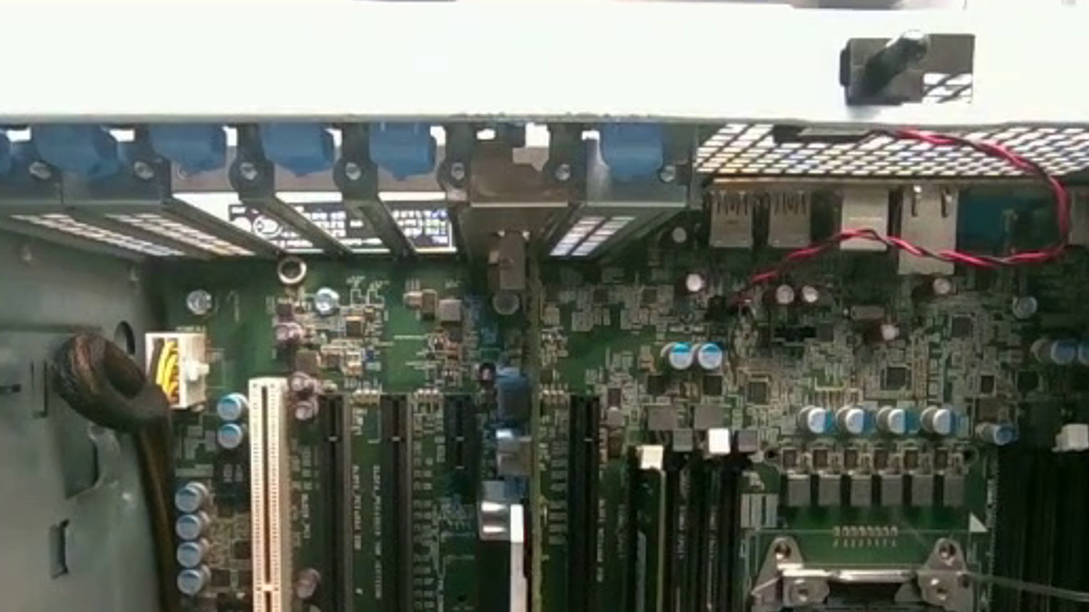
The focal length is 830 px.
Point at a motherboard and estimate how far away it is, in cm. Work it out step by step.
Pixel: (572, 471)
Endpoints: (182, 588), (997, 531)
Apparent span = sqrt((997 - 182)^2 + (588 - 531)^2) = 817 px
Actual span: about 27.3 cm
Depth = focal length * actual span / apparent span = 830 * 27.3 / 817 = 27.7 cm
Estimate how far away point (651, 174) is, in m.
0.160
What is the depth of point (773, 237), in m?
0.254
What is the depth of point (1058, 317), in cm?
27.2
